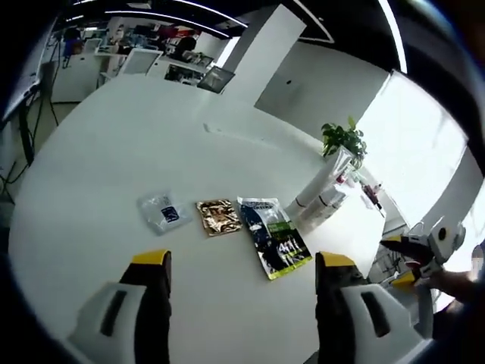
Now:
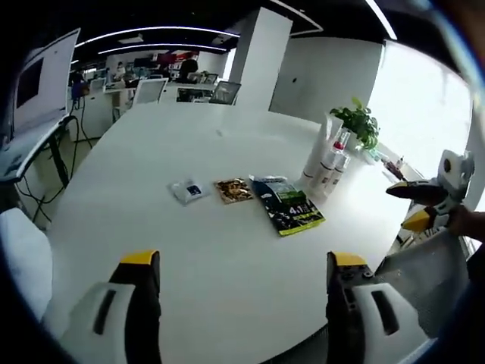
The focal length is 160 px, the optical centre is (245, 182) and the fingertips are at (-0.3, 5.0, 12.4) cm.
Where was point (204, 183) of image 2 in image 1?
[183, 204]
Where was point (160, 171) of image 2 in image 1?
[130, 176]
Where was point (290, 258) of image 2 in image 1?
[277, 304]
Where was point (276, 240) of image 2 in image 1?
[263, 285]
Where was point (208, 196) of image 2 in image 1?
[187, 223]
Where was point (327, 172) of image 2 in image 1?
[324, 208]
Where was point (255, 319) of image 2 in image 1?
out of view
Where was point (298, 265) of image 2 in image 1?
[285, 310]
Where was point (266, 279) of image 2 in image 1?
[253, 329]
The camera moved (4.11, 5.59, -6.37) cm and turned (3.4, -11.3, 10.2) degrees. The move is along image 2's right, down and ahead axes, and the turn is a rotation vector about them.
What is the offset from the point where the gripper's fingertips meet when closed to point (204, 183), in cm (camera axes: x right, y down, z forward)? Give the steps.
Match in image 1: (183, 204)
Lens distortion: small
Corrected for the turn = (183, 204) rotated by (-3.4, 11.3, -10.2) degrees = (222, 220)
Shift in y = 220 - 183 = 37 px
Pixels from centre = 220 - 182 = 38 px
Depth = (focal length * move down - pixels from centre * move ahead) / shift = (160 * 5.59 - 38 * (-6.37)) / 37 = (894.4 - (-242.06)) / 37 = 1136.46 / 37 = 30.7 cm
Right of the camera: about -8.1 cm
Down from the camera: about 0.3 cm
Offset = (right, down, depth) - fingertips = (-8.1, 0.3, 30.7) - (-0.3, 5.0, 12.4) = (-7.8, -4.7, 18.3) cm
Between the fingers? no
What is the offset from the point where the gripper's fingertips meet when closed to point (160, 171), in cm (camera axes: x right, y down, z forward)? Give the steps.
Match in image 1: (130, 176)
Lens distortion: too large to triangulate
Depth by eye: about 30.6 cm
Right of the camera: about -18.1 cm
Down from the camera: about -2.2 cm
Offset = (right, down, depth) - fingertips = (-18.1, -2.2, 30.6) - (-0.3, 5.0, 12.4) = (-17.8, -7.2, 18.2) cm
Between the fingers? no
